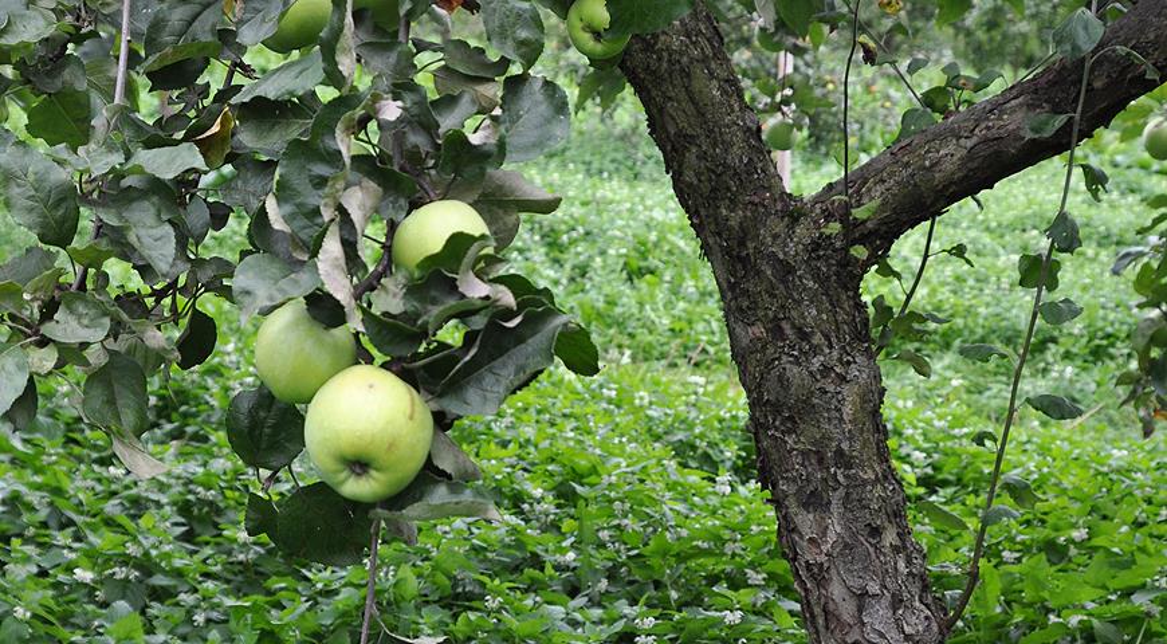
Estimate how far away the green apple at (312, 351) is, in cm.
247.4
